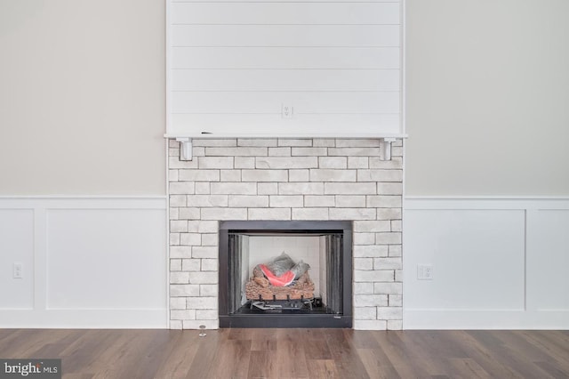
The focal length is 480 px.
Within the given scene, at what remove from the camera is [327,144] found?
11.2ft

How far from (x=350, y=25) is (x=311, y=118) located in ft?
2.33

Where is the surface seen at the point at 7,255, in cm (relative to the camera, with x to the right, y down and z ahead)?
(-197, 47, 341)

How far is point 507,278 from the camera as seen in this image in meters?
3.42

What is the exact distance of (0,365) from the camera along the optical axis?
268 centimetres

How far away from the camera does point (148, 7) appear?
3.39 m

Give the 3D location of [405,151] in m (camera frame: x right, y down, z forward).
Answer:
(0.87, -0.27, 3.43)

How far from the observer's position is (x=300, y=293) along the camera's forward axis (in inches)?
140

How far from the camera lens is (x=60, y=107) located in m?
3.41

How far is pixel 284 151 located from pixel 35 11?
202 cm

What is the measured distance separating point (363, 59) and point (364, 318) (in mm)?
1835

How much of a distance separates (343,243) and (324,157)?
2.06ft

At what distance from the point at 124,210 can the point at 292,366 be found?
163cm

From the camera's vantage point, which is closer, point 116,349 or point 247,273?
point 116,349

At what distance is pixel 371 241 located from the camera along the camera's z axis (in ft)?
11.2

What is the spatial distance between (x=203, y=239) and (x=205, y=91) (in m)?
1.06

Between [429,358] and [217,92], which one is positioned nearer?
[429,358]

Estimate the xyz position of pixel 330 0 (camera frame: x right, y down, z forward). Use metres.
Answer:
(0.32, -1.33, 3.38)

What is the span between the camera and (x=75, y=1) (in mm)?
3391

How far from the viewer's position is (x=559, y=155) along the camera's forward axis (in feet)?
11.2
